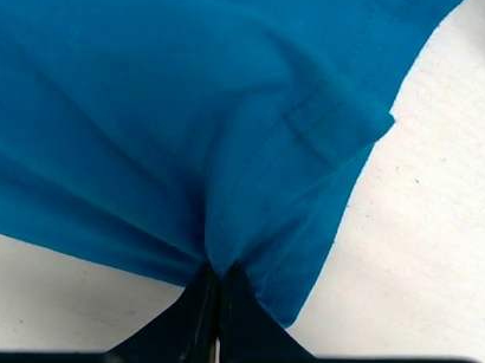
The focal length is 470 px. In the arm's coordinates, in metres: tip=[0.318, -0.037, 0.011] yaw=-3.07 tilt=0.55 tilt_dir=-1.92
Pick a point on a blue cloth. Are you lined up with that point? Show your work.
Blue cloth: at (149, 102)
Spot straight below the gripper: (222, 270)
Error right in the image ~ -0.019 m
Error up in the image ~ 0.055 m
Image right, in the arm's axes = (cos(yaw), sin(yaw)) = (cos(-3.07), sin(-3.07)) = (-0.997, -0.072)
Image up, in the arm's axes = (-sin(yaw), cos(yaw)) = (0.072, -0.997)
Move = error right * image right + error up * image up = -0.019 * (-0.997, -0.072) + 0.055 * (0.072, -0.997) = (0.023, -0.053) m
Goal = tip + move = (0.318, -0.037) + (0.023, -0.053) = (0.341, -0.090) m
Length of the move = sqrt(0.023**2 + (-0.053)**2) = 0.058 m
Lined up (within 0.02 m)? 0.058 >= 0.02, so no
